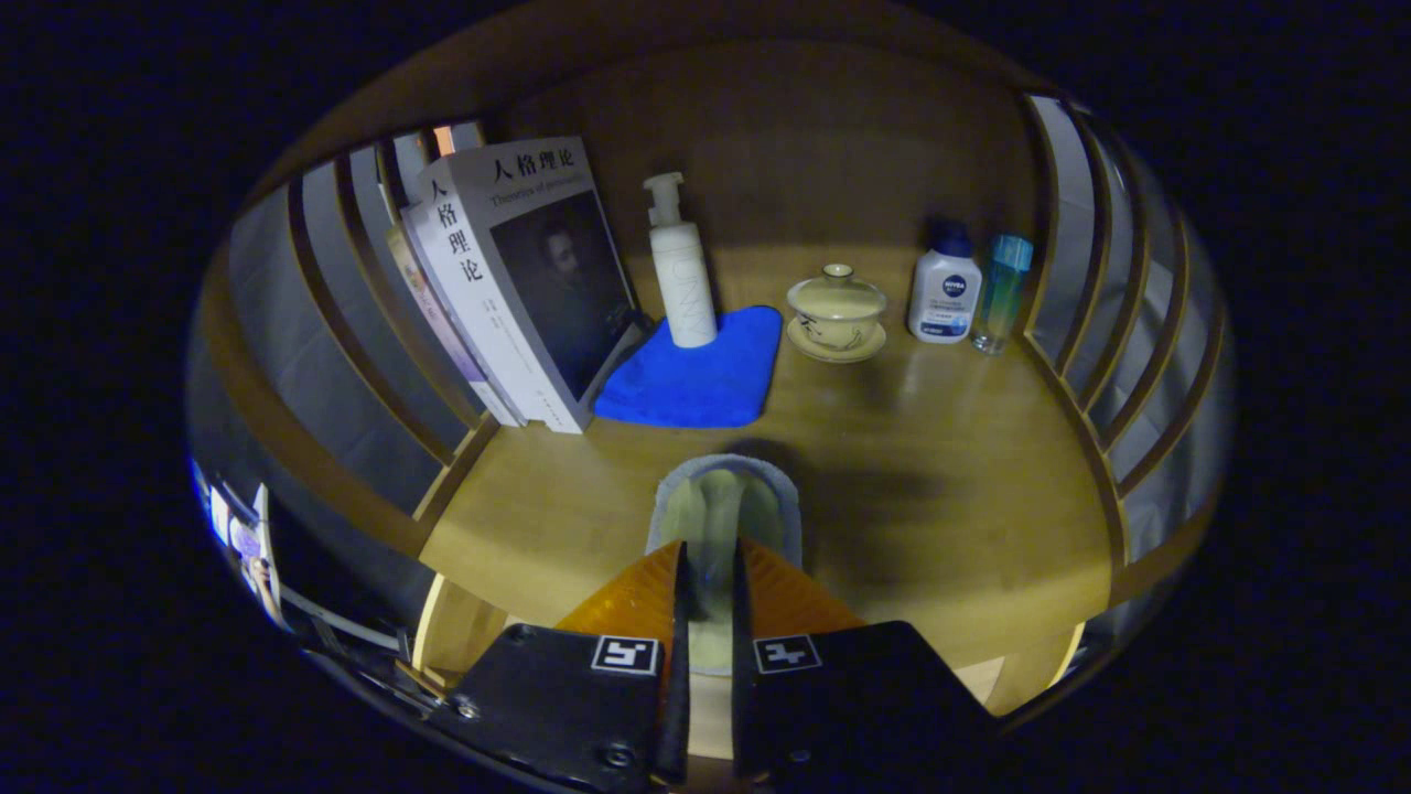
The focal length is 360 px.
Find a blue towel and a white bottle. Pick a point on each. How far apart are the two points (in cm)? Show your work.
Blue towel: at (678, 387), depth ≈ 25.7 cm
White bottle: at (948, 271), depth ≈ 21.3 cm
Gap in the image plane ≈ 23.1 cm
Depth gap = 25.7 - 21.3 = 4.4 cm
Total distance = √(gap in the image plane² + depth gap²) = √(23.1² + 4.4²) = 23.5 cm
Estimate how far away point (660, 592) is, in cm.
10.0
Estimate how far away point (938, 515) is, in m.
0.159
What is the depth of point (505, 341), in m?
0.212
